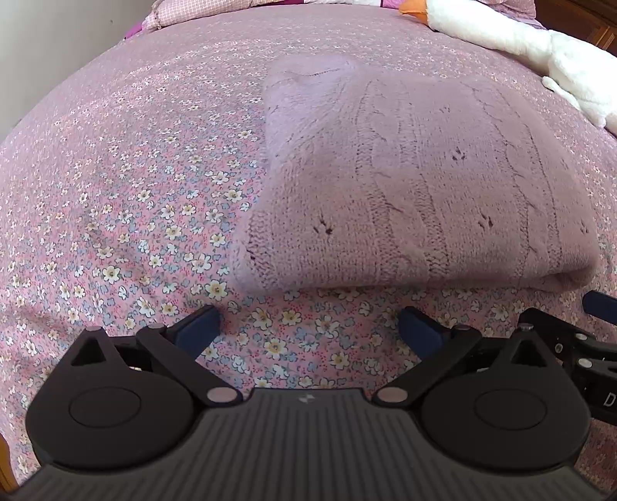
Question: How far from the camera would you say the surface at (501, 323) is in inches? Format: JSON
Answer: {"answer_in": 5.1}

Question: what depth is the surface at (269, 105) at
Use inches. Format: JSON
Answer: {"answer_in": 6.3}

Question: Would you say the surface at (447, 163) or the surface at (421, 363) is farther from the camera? Format: JSON
Answer: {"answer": "surface at (447, 163)"}

